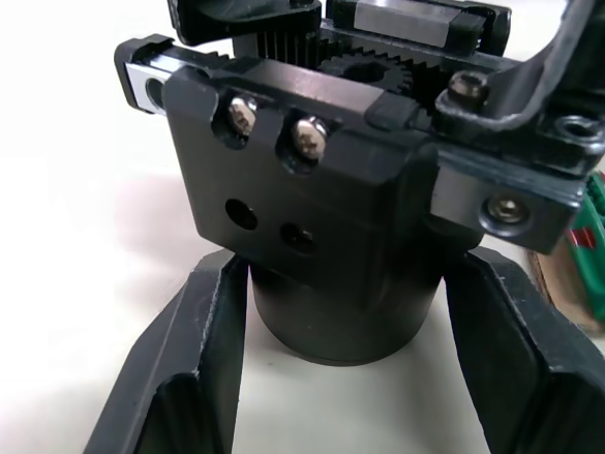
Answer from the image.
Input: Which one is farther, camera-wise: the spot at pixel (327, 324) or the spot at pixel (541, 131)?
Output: spot at pixel (327, 324)
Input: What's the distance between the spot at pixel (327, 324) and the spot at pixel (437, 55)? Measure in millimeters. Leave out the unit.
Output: 58
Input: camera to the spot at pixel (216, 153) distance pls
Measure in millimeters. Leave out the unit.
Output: 65
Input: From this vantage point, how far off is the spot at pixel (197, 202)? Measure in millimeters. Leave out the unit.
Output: 75
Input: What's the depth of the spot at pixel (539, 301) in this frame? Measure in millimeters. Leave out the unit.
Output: 66
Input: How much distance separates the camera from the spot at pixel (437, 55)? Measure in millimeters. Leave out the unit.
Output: 80
